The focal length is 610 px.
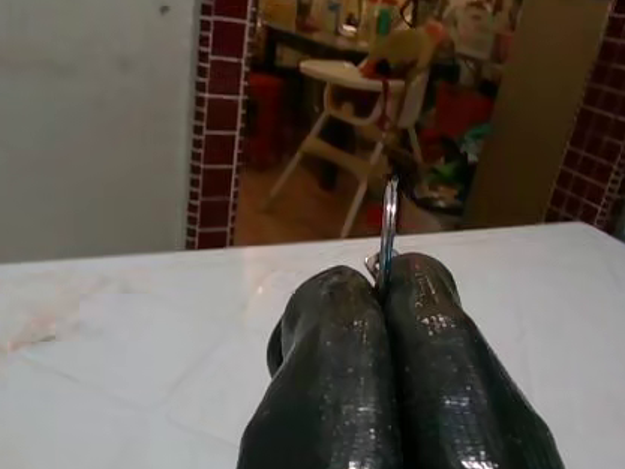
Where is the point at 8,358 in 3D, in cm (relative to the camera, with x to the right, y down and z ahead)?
(-19.2, 7.9, 39.0)

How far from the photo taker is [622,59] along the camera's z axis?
1.281 m

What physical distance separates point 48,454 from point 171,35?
2.265ft

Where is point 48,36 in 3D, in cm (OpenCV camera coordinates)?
(-35.4, -26.6, 84.8)

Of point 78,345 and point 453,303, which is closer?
point 453,303

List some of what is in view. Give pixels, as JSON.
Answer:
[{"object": "high chair", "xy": [358, 119]}]

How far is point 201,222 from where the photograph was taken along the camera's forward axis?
954 mm

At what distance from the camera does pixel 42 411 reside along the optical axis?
350 millimetres

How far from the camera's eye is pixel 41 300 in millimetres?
460

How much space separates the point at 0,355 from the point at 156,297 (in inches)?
4.81

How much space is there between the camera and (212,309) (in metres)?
0.481

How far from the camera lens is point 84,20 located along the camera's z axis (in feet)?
2.794

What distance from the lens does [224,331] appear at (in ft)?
1.488

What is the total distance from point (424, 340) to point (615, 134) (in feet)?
4.626

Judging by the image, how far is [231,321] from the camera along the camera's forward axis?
0.468 metres

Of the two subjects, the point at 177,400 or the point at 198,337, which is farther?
the point at 198,337

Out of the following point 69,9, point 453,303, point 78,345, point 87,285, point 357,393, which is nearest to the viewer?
point 357,393

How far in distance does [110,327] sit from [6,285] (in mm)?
98
